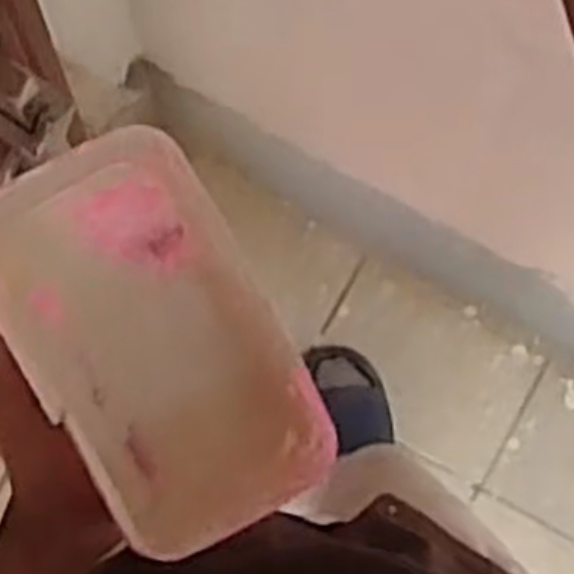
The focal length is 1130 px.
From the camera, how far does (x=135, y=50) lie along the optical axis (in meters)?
1.32

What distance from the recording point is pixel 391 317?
1.64 metres

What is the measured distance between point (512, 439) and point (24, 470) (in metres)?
1.20

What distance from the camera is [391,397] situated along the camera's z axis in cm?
163.1

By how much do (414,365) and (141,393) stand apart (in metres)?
1.10

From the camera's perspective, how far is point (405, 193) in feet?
4.31

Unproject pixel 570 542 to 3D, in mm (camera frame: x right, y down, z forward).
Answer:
(387, 355, 1602)

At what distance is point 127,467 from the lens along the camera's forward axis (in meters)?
0.56

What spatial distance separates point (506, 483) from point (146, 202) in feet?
3.84

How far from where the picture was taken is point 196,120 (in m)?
1.54

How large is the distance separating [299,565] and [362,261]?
1.08 m

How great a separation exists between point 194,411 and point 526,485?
1.14 m

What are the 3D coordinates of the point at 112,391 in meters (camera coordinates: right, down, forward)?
(-0.088, 0.053, 0.560)

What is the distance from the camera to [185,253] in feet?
1.87

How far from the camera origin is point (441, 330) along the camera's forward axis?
164.3cm

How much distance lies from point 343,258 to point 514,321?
0.849 feet

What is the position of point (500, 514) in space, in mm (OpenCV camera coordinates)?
(297, 321, 1618)

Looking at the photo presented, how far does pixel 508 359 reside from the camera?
5.404 feet
